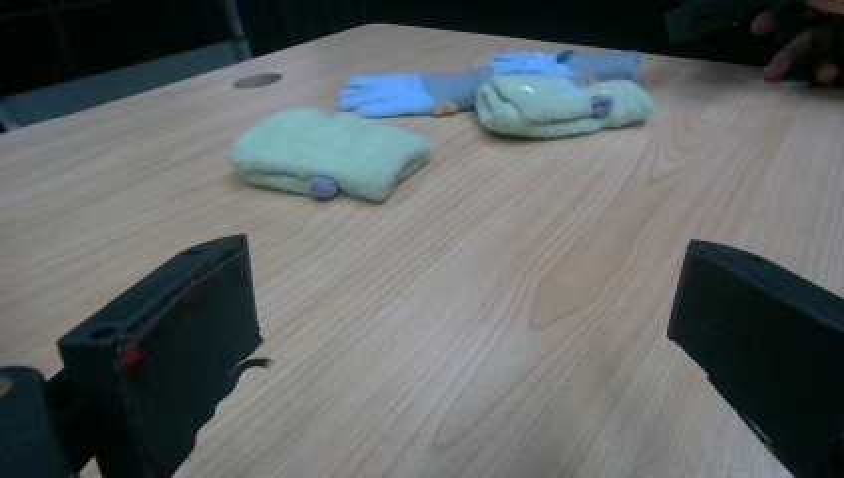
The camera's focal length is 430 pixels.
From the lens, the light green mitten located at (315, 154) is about 25 centimeters away.
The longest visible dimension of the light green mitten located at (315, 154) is 11 centimeters.
